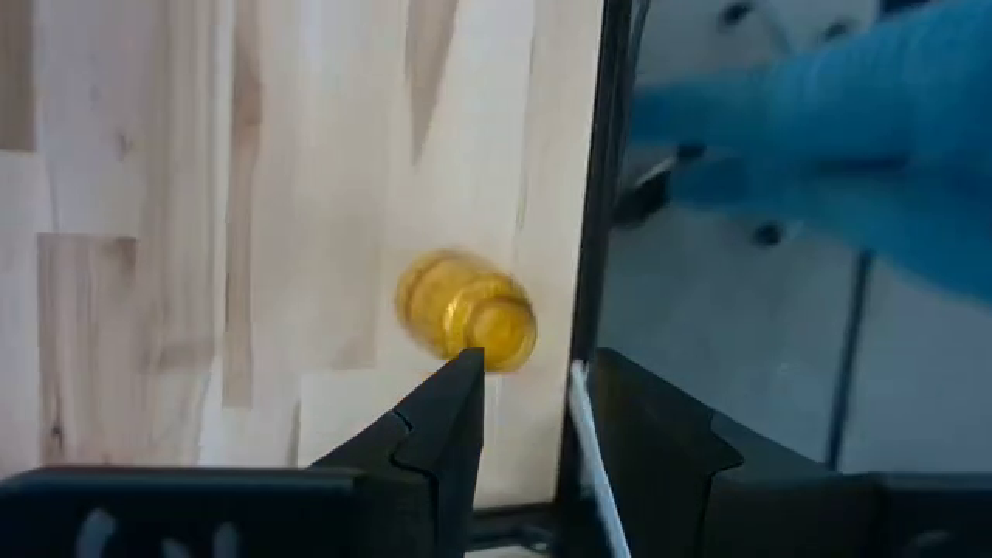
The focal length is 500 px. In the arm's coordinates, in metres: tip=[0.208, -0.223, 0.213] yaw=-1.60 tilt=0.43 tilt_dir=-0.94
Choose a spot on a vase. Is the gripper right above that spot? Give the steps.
Vase: at (464, 310)
Where the gripper would land: (396, 283)
Offset right in the picture ~ 0.020 m
Offset up in the picture ~ -0.006 m
Picture right, in the arm's axes = (cos(yaw), sin(yaw)) = (cos(-1.60), sin(-1.60)) = (-0.029, -1.000)
Picture up, in the arm's axes = (-sin(yaw), cos(yaw)) = (1.000, -0.029)
Move = offset right * picture right + offset up * picture up = 0.020 * (-0.029, -1.000) + (-0.006) * (1.000, -0.029) = (-0.007, -0.020) m
New position = tip + move = (0.208, -0.223) + (-0.007, -0.020) = (0.201, -0.243) m
Length of the move = sqrt((-0.007)**2 + (-0.020)**2) = 0.021 m
Lined up (within 0.02 m)? 0.021 >= 0.02, so no
